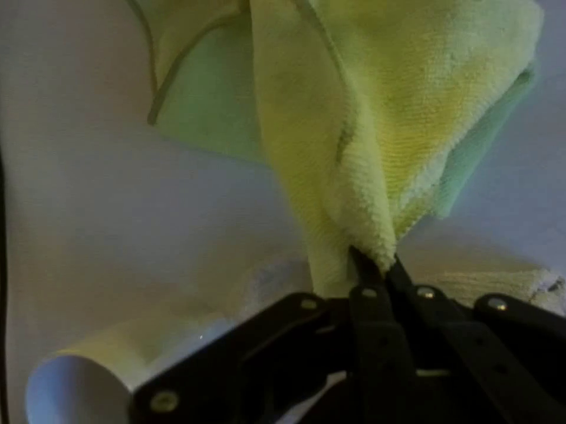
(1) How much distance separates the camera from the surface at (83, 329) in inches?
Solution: approximately 14.5 inches
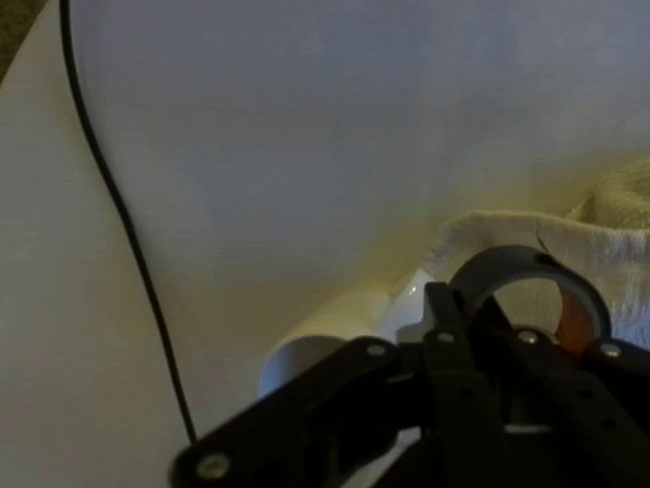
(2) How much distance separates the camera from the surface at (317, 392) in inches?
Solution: approximately 4.1 inches
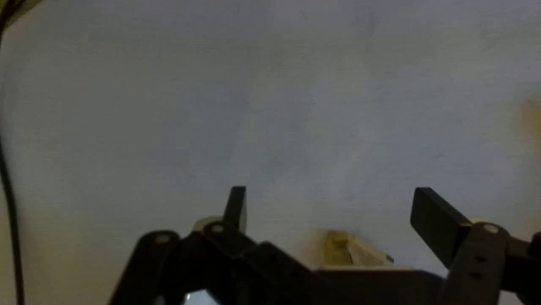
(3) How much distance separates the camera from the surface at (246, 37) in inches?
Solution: approximately 10.5 inches
